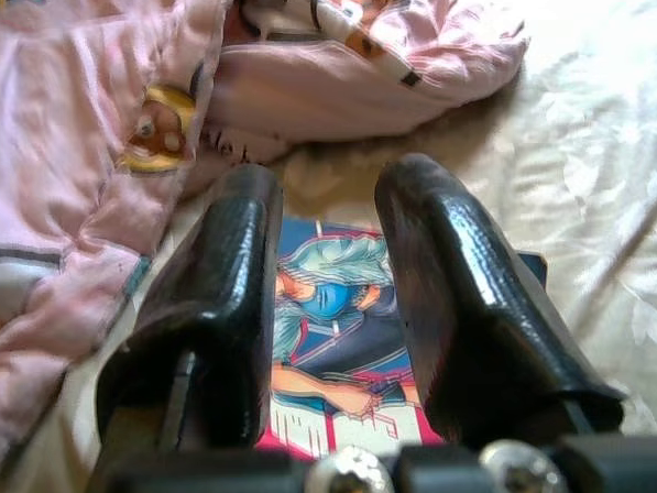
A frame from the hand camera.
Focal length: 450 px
Tell me the distance from the camera to the spot at pixel 334,336.
Answer:
25.1 centimetres.
Tell me the distance from the camera to the spot at pixel 254,20.
Answer:
33.2 centimetres.
Tell me the distance from the camera to the spot at pixel 69,23.
Answer:
48.9 centimetres.
Tell me the distance from the camera to the spot at pixel 455,130.
Answer:
37.3 centimetres.
Tell me the distance from the camera to the spot at pixel 78,479.
Answer:
22.2 centimetres.
